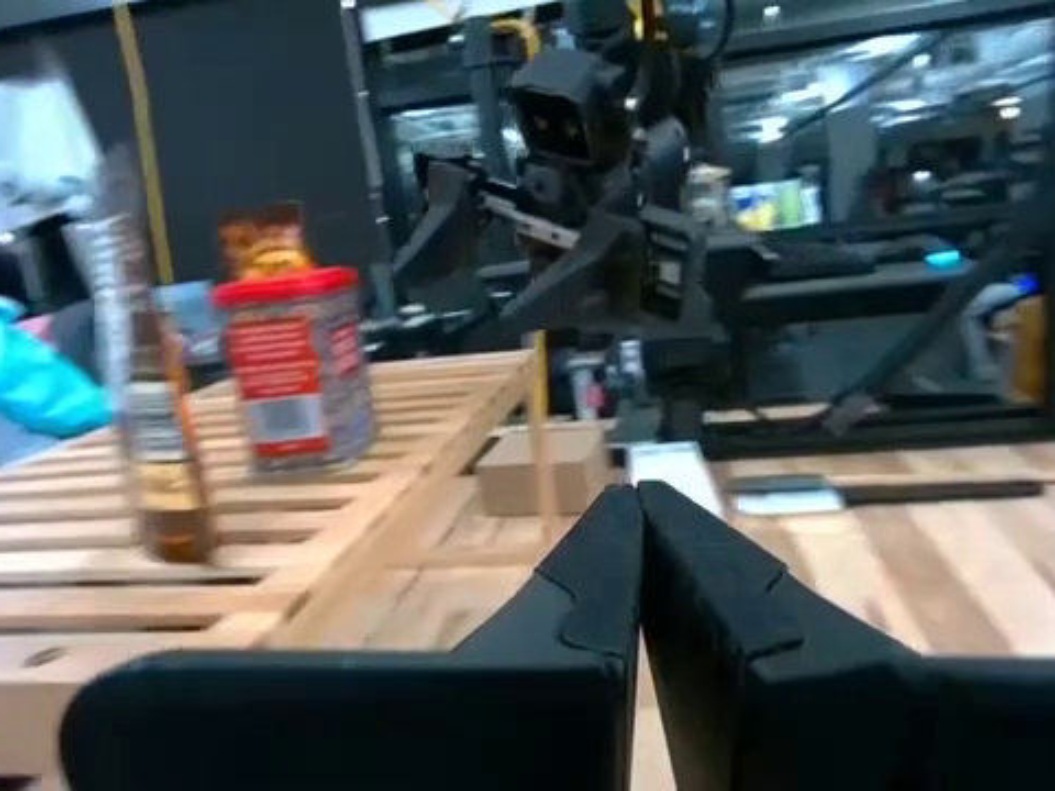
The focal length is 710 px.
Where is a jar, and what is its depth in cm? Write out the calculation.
Pixel: (295, 352)
Edges: (283, 274), (313, 468)
Apparent span = √((313 - 283)² + (468 - 274)²) = 196 px
Actual span ≈ 7.9 cm
Distance = focal length × actual span / apparent span = 710 × 7.9 / 196 = 28.6 cm
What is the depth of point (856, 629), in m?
0.06
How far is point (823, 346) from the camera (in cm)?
116.0
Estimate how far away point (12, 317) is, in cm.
119.4
